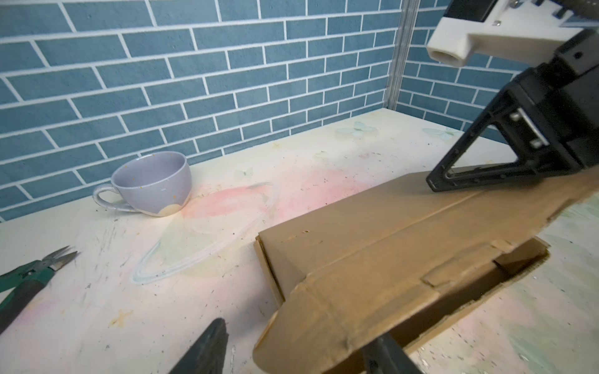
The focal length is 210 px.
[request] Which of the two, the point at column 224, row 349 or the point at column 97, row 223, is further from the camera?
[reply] point at column 97, row 223
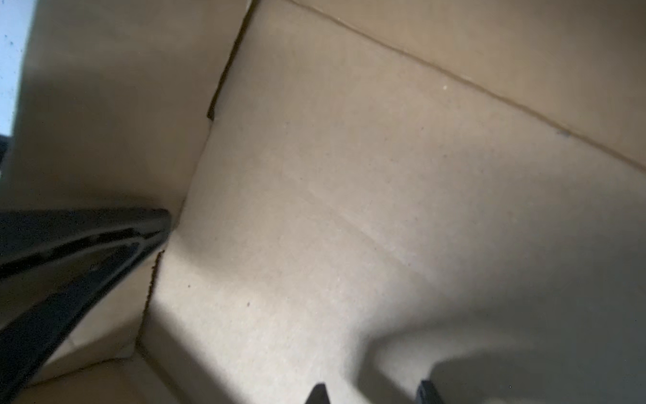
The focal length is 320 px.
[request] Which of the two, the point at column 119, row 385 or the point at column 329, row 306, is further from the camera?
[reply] point at column 119, row 385
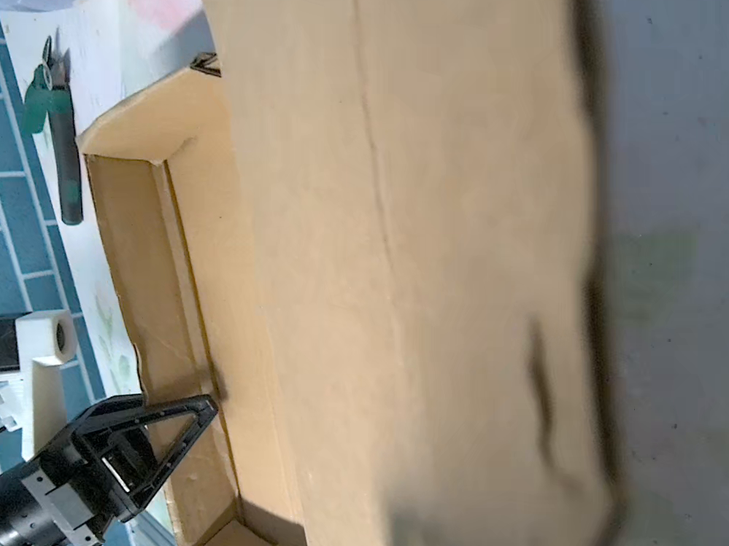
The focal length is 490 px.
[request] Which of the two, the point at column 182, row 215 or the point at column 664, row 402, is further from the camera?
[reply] point at column 182, row 215
